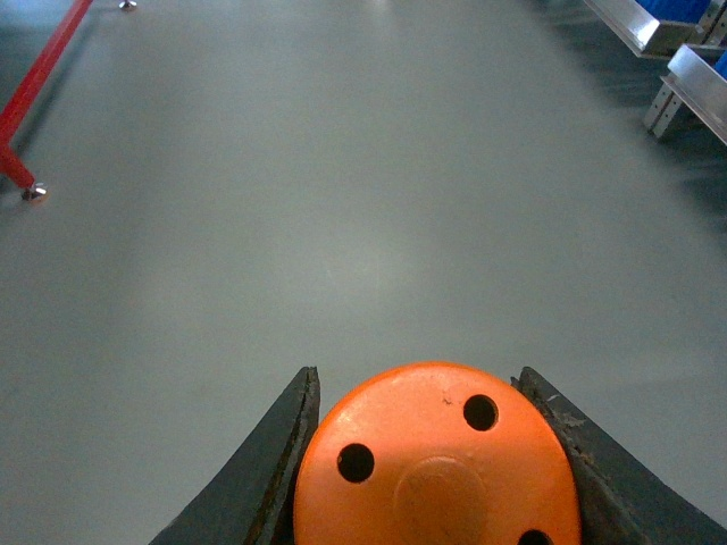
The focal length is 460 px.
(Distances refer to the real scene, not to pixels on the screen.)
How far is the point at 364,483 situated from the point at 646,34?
1.823 m

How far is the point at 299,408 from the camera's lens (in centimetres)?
7.9

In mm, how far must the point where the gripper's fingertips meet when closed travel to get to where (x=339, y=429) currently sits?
30

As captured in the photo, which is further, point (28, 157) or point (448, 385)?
point (28, 157)

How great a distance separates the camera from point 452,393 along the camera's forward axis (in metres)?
0.077

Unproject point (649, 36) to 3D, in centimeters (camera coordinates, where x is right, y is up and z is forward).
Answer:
(88.6, 77.8, 142.8)

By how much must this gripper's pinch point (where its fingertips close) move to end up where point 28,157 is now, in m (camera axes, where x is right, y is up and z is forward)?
(-1.208, 0.463, 1.491)

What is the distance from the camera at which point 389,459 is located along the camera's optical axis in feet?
0.233

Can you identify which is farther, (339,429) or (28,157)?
(28,157)

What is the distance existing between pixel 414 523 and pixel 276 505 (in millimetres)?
21

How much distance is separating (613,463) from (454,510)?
0.025 m

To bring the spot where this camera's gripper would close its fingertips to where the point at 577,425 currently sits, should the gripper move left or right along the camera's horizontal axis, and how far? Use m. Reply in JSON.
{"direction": "right", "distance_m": 0.027}

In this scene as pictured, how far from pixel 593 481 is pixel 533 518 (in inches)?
0.49

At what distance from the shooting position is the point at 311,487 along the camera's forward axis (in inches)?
2.79

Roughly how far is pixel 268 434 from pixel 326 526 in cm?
1.6

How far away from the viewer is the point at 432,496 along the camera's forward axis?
0.068 metres

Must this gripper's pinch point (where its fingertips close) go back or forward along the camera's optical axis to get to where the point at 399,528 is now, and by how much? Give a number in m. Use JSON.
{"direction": "back", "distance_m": 0.035}

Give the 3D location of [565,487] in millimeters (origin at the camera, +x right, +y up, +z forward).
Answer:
(32, -34, 75)

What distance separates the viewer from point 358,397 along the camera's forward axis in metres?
0.078

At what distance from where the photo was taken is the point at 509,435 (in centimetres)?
7.4

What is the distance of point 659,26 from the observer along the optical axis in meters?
1.399

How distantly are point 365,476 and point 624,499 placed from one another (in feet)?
0.129

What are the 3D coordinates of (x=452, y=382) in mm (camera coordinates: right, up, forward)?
(14, -17, 78)

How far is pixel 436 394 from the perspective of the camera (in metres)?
0.077
